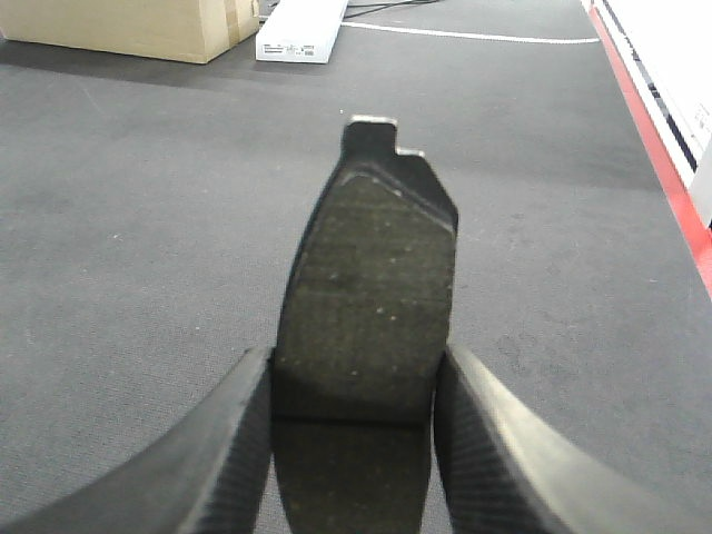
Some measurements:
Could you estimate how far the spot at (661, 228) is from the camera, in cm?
62.3 cm
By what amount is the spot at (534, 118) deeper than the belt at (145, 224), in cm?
25.1 cm
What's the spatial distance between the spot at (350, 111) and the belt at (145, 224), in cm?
39.0 cm
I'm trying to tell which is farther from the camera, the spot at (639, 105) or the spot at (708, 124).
The spot at (639, 105)
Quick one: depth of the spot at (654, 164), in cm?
74.9 cm
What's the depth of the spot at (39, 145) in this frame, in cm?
76.3 cm
